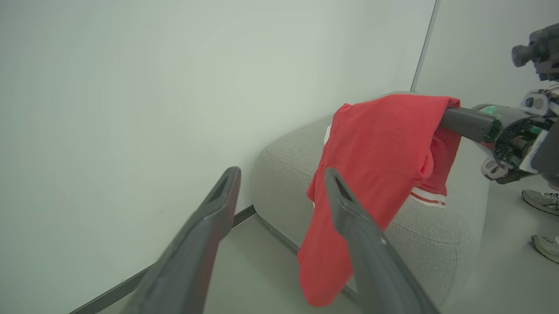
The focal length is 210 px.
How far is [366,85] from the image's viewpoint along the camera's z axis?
106.9cm

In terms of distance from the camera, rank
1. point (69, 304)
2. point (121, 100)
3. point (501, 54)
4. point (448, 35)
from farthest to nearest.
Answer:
point (448, 35) → point (501, 54) → point (69, 304) → point (121, 100)

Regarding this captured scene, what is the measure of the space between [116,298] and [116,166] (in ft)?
1.27

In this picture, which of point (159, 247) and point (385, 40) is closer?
point (159, 247)

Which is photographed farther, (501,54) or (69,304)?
(501,54)

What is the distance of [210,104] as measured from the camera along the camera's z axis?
1.729ft

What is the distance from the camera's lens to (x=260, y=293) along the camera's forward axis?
59.3 centimetres

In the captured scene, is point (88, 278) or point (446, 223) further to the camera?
point (88, 278)

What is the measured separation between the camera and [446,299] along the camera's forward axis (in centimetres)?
38.3

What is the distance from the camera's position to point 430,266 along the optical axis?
0.37m

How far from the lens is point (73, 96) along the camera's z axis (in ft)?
1.11

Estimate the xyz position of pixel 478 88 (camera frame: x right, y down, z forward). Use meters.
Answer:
(1.035, -0.405, 1.057)

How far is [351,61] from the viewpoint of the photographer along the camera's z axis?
88.1 centimetres

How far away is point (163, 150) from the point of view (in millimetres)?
490

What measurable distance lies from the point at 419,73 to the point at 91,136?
155.4cm

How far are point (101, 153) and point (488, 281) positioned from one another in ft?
3.61

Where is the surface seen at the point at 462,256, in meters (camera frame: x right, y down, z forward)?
(0.329, 0.166, 0.368)

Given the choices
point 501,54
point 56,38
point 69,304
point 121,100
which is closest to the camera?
point 56,38

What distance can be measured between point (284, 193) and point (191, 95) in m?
0.33

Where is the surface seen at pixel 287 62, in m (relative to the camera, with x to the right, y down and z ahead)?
(0.021, -0.319, 0.644)

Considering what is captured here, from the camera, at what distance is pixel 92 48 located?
331 mm

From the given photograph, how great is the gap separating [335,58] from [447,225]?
2.211 feet

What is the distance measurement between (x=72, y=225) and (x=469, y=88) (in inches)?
65.80
